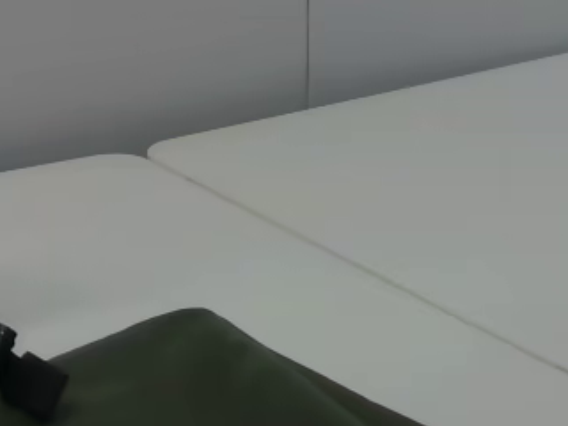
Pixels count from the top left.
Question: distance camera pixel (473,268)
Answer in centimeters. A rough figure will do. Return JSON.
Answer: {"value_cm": 60}

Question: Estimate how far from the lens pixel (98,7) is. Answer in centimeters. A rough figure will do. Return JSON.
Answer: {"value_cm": 83}

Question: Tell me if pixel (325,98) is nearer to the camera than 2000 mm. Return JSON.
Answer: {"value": true}

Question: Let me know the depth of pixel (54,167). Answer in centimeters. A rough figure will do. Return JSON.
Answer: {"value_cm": 79}

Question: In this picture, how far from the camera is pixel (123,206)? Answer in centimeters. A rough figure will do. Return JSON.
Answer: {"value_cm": 71}

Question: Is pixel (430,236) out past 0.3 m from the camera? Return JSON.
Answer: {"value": true}

